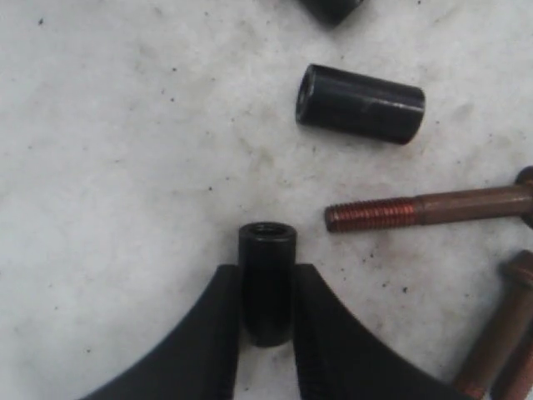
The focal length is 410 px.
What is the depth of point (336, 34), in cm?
12.5
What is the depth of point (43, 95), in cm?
11.9
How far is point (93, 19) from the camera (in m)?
0.12
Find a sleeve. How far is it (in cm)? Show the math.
Position in the image: (267, 246)
Edge pixels: (267, 222), (267, 347)
Apparent size = 347 − 222 = 125 px
True size ≈ 3.6 cm
Distance from the camera = focal length × true size / apparent size = 410 × 3.6 / 125 = 11.8 cm
